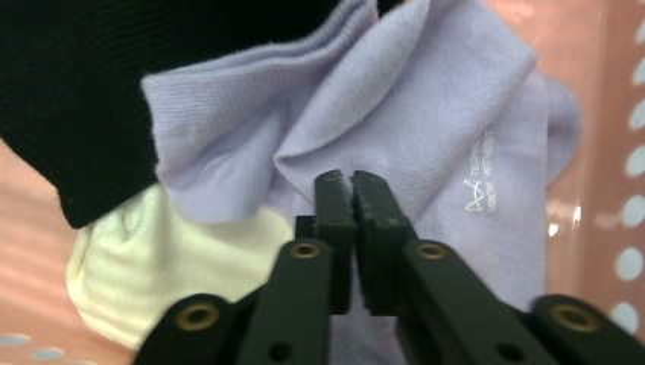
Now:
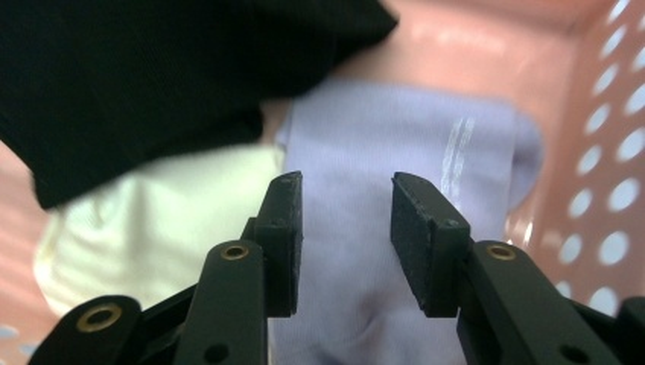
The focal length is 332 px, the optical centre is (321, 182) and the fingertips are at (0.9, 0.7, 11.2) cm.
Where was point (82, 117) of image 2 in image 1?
[103, 132]
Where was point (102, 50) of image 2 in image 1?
[118, 65]
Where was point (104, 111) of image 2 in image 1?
[124, 125]
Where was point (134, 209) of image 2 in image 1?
[160, 219]
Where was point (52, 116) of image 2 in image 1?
[74, 133]
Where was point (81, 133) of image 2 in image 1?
[103, 147]
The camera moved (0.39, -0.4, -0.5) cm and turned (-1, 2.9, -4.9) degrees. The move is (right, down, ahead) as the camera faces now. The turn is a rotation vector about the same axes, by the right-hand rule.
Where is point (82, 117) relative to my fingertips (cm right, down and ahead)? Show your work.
Match in image 1: (103, 132)
Lens distortion: small
Corrected for the turn = (103, 132) rotated by (1, -2.9, 4.9) degrees = (83, 104)
Disparity in y = 104 - 117 = -13 px
Pixels from centre = 104 - 182 = -78 px
Depth = (focal length * move down - pixels from centre * move ahead) / disparity = (332 * (-0.4) - (-78) * (-0.5)) / (-13) = (-132.8 - 39) / (-13) = -171.8 / (-13) = 13.2 cm
Right of the camera = (x - centre x) * depth / focal length = (82 - 321) * 13.2 / 332 = -9.5 cm
Down from the camera = (y - centre y) * depth / focal length = (117 - 182) * 13.2 / 332 = -2.6 cm
From the fingertips = (right, down, depth) - fingertips = (-9.5, -2.6, 13.2) - (0.9, 0.7, 11.2) = (-10.4, -3.3, 2.0) cm
Between the fingers? no
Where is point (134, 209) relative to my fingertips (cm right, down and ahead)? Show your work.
Match in image 1: (160, 219)
Lens distortion: small
Corrected for the turn = (160, 219) rotated by (1, -2.9, 4.9) degrees = (137, 199)
Disparity in y = 199 - 209 = -10 px
Pixels from centre = 199 - 182 = 17 px
Depth = (focal length * move down - pixels from centre * move ahead) / disparity = (332 * (-0.4) - 17 * (-0.5)) / (-10) = (-132.8 - (-8.5)) / (-10) = -124.3 / (-10) = 12.4 cm
Right of the camera = (x - centre x) * depth / focal length = (134 - 321) * 12.4 / 332 = -7.0 cm
Down from the camera = (y - centre y) * depth / focal length = (209 - 182) * 12.4 / 332 = 1.0 cm
From the fingertips = (right, down, depth) - fingertips = (-7.0, 1.0, 12.4) - (0.9, 0.7, 11.2) = (-7.9, 0.3, 1.2) cm
Between the fingers? no
